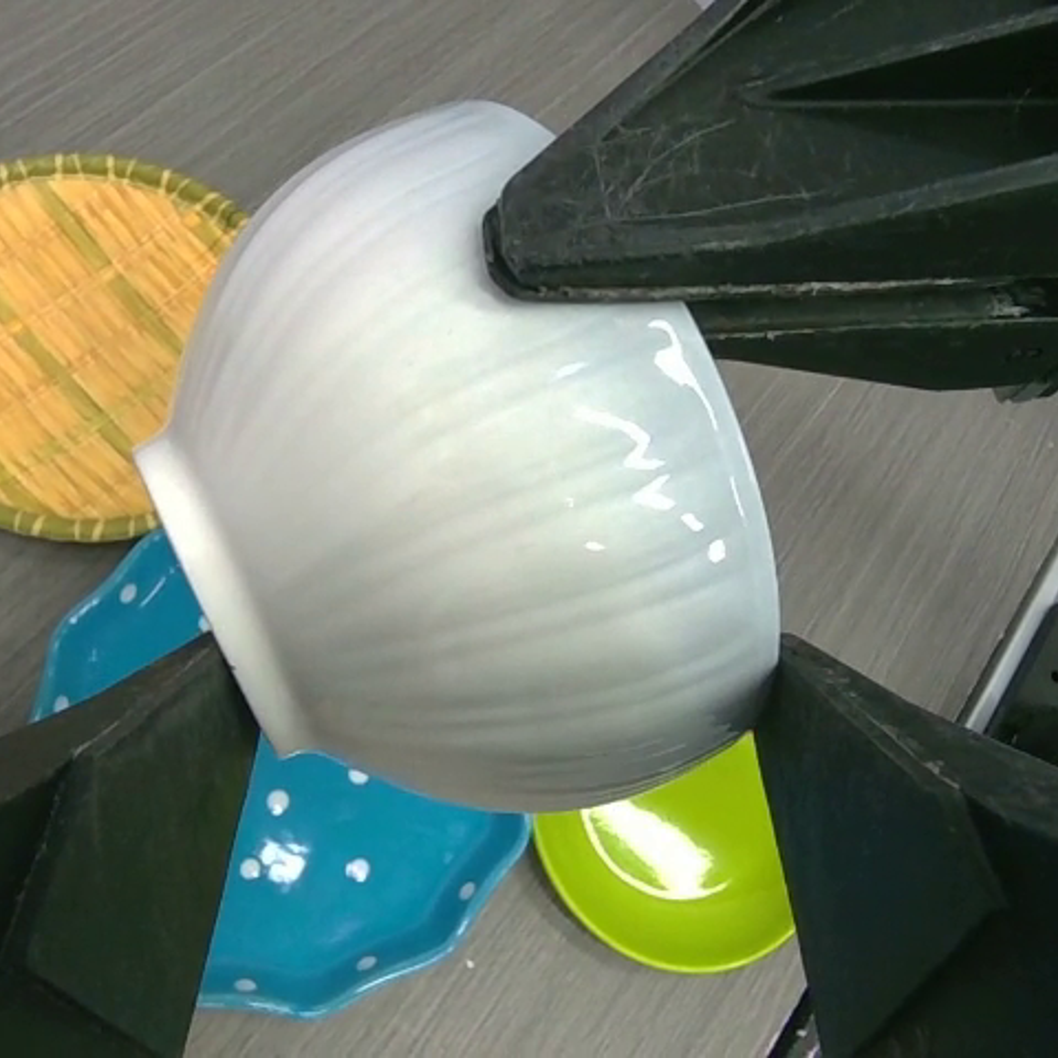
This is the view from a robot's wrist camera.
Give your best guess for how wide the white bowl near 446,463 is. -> around 7.2 cm
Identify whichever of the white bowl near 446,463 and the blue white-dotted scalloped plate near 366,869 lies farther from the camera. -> the blue white-dotted scalloped plate
